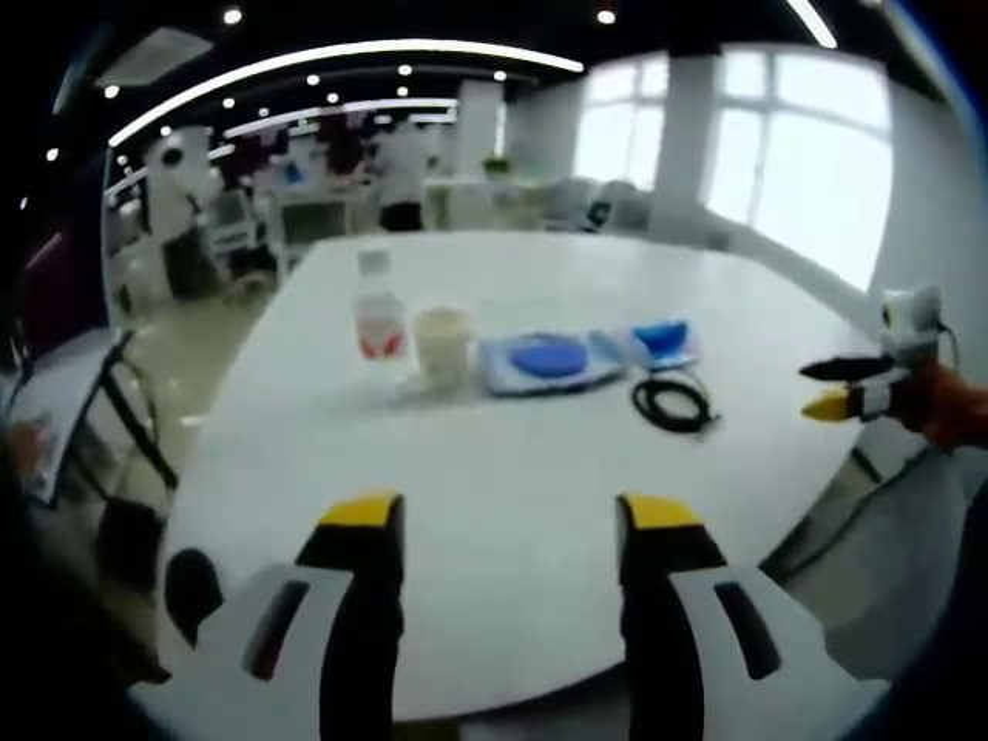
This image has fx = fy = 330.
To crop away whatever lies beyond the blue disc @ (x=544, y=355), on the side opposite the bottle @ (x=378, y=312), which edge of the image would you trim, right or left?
Right
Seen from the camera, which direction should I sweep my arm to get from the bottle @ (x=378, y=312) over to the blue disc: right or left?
Right
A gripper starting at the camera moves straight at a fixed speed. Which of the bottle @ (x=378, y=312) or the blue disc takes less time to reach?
The bottle
